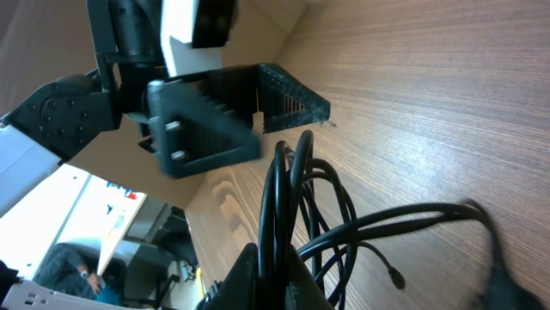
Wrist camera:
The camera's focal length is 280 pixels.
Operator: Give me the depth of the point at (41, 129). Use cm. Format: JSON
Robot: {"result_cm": 24}
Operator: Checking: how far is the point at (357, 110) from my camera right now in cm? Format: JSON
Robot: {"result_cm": 51}
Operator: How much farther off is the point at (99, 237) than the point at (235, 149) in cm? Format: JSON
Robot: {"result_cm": 213}
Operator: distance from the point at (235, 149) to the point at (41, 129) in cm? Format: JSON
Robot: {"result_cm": 19}
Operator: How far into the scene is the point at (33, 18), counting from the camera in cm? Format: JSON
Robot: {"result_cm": 67}
